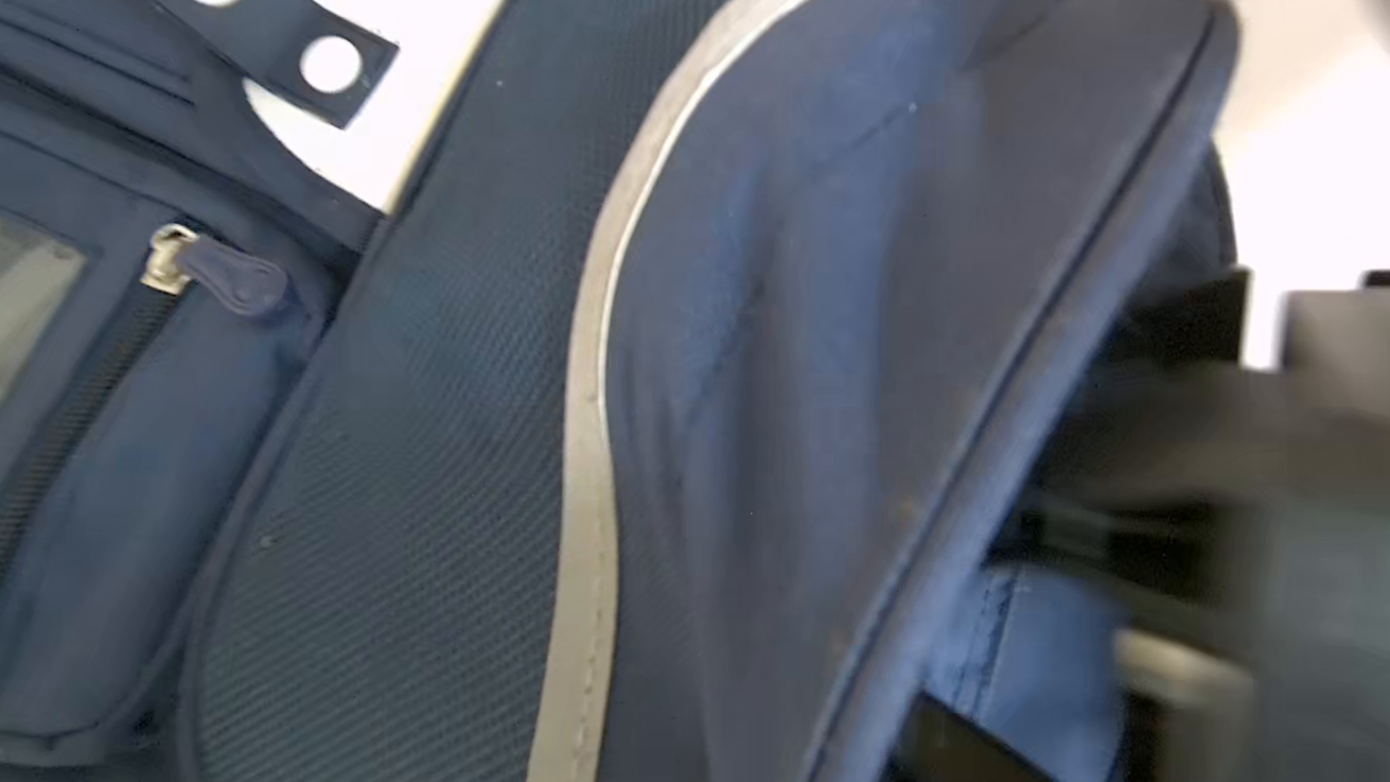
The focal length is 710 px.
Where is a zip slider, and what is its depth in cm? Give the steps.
Location: (187, 259)
Edge pixels: (150, 249), (282, 302)
Apparent size = √((282 - 150)² + (302 - 249)²) = 142 px
True size ≈ 3.0 cm
Depth = focal length · true size / apparent size = 710 · 3.0 / 142 = 15.0 cm
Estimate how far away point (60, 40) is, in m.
0.159
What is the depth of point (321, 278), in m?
0.165
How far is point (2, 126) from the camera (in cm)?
15.7
